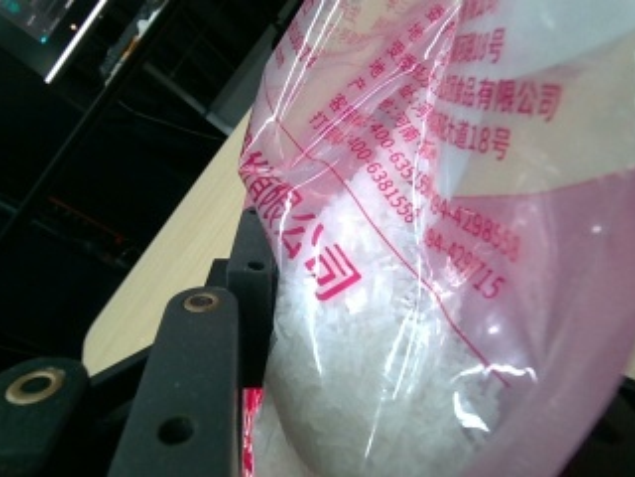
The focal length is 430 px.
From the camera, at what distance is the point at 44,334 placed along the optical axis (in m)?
1.517

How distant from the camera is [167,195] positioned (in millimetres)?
1707

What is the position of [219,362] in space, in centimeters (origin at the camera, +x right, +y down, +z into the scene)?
(-1.4, 1.8, 6.2)

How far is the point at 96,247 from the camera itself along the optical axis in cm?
163.6

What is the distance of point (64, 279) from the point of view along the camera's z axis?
1517 mm

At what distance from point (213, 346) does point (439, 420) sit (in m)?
0.037

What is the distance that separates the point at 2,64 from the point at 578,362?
6.324 ft

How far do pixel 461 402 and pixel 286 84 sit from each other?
0.335 feet

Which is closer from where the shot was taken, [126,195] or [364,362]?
[364,362]

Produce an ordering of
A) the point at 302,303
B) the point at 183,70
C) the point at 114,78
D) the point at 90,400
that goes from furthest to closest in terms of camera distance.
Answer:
1. the point at 183,70
2. the point at 114,78
3. the point at 302,303
4. the point at 90,400

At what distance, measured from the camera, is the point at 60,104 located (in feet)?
5.121

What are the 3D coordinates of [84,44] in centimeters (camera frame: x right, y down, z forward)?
(-79.9, -66.3, 143.6)

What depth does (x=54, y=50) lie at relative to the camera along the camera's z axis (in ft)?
4.655

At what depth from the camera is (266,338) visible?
87 mm

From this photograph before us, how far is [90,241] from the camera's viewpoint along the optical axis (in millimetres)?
1627

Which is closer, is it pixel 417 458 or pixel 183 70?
pixel 417 458

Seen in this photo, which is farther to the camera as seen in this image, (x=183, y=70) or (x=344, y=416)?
(x=183, y=70)

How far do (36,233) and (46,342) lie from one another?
40.7 centimetres

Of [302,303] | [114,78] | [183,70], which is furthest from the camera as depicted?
[183,70]

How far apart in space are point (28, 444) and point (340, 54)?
113 mm

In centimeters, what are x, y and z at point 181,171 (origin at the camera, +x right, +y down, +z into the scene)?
(-54.1, -26.4, 169.4)

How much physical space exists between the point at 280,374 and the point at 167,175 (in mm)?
1722

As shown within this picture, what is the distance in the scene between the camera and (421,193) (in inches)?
3.47
